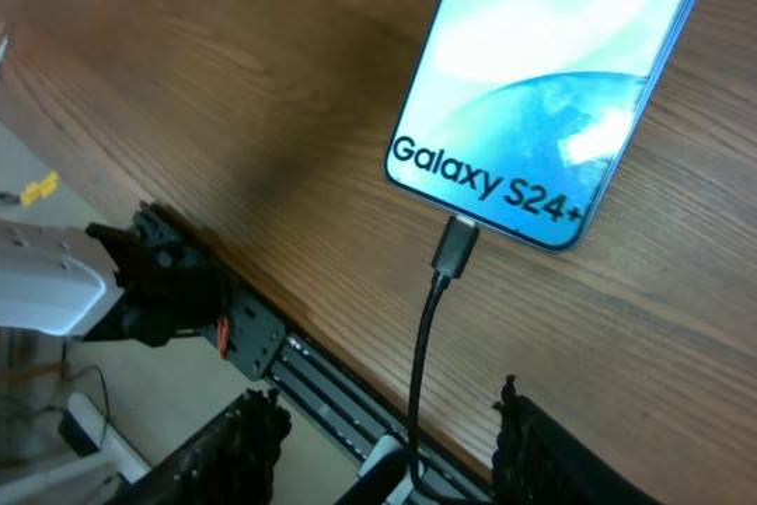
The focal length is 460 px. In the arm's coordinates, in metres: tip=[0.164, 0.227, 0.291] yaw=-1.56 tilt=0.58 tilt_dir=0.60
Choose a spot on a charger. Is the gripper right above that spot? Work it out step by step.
Charger: pixel (456, 253)
Going straight down, the gripper lands at: (521, 308)
Gap right in the picture ≈ -0.003 m
Gap up in the picture ≈ 0.037 m
Picture right, in the arm's axes = (cos(yaw), sin(yaw)) = (cos(-1.56), sin(-1.56)) = (0.011, -1.000)
Picture up, in the arm's axes = (-sin(yaw), cos(yaw)) = (1.000, 0.011)
Move = gap right × picture right + gap up × picture up = -0.003 × (0.011, -1.000) + 0.037 × (1.000, 0.011) = (0.037, 0.003) m
Goal = tip + move = (0.164, 0.227) + (0.037, 0.003) = (0.201, 0.230) m
Distance to move = √(0.037² + 0.003²) = 0.037 m
Lined up (within 0.02 m)? 0.037 ≥ 0.02, so no
